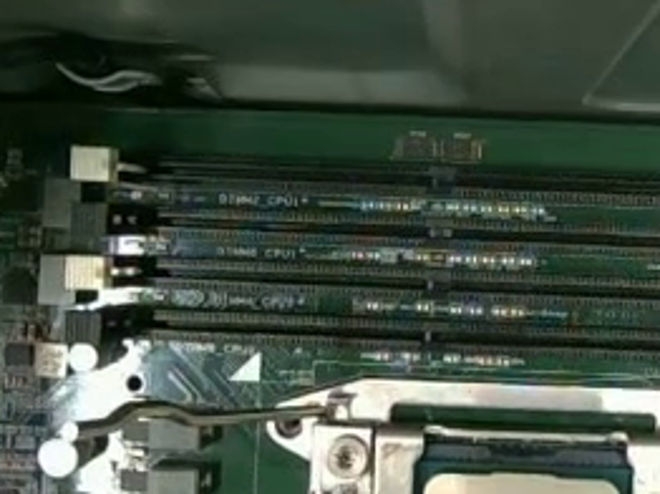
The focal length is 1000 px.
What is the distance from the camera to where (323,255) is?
20.2 cm

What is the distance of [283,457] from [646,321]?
0.078 metres

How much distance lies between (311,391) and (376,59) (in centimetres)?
7.4

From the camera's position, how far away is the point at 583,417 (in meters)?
0.195

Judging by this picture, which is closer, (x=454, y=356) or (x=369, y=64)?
(x=369, y=64)

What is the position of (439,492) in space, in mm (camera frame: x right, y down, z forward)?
(22, 47, 193)

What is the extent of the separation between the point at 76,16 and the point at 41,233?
0.070 meters

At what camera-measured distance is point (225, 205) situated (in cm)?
20.4

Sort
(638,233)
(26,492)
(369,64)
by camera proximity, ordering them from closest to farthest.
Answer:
(369,64)
(638,233)
(26,492)

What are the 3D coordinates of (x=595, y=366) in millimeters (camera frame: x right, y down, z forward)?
(53, 24, 195)

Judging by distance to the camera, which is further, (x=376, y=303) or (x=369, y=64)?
(x=376, y=303)

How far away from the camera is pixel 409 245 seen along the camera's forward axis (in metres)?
0.200

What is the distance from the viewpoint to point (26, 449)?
0.213 metres

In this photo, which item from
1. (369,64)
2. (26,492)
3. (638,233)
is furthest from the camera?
(26,492)

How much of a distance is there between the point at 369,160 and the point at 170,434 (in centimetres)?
6.6

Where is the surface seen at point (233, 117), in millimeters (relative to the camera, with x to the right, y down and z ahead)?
(-19, -26, 205)

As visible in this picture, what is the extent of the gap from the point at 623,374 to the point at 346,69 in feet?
0.268

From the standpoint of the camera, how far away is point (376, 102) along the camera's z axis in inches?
7.75

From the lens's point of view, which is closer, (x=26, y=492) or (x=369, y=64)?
(x=369, y=64)

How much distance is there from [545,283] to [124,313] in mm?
83

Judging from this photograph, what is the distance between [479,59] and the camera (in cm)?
15.2

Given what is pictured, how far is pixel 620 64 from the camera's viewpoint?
14.5cm

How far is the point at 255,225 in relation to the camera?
204 millimetres
